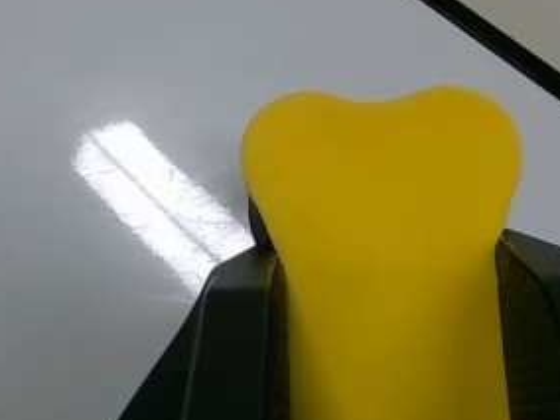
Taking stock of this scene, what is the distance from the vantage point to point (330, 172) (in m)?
0.102

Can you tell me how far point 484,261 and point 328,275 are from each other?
0.064 ft

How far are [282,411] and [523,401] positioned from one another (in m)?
0.026

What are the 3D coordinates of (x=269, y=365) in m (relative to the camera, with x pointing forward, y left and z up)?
(0.071, 0.001, -0.014)

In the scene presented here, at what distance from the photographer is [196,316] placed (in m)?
0.081

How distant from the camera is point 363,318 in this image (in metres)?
0.093

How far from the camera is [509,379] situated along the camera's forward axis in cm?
9.0

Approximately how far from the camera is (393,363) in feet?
0.298

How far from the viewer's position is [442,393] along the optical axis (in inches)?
3.54

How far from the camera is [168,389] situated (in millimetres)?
71

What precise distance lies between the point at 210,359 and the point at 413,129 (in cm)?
4.9

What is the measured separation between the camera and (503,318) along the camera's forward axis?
0.301ft

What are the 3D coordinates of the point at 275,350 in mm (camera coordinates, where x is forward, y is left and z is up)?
(77, 0, -14)

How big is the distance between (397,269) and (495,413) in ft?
0.067

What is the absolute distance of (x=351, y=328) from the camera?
0.302 ft

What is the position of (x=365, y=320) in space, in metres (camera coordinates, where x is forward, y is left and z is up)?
(0.092, -0.010, -0.013)
